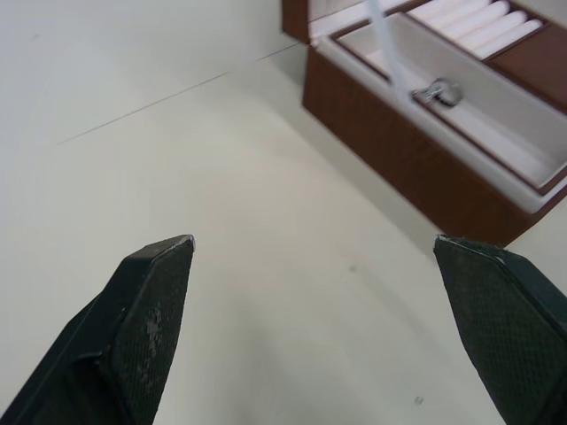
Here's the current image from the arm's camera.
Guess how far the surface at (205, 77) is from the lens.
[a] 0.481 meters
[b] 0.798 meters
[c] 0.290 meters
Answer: [c]
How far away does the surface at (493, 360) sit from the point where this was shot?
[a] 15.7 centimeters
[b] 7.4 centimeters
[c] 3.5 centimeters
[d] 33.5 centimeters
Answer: [b]
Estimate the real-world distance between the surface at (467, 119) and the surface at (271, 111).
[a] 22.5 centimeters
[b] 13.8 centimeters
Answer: [b]
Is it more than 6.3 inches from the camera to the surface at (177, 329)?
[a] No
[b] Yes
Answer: [a]
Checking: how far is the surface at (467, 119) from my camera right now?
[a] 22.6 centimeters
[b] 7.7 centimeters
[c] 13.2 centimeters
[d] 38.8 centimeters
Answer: [a]
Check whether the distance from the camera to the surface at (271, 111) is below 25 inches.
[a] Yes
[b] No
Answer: [a]
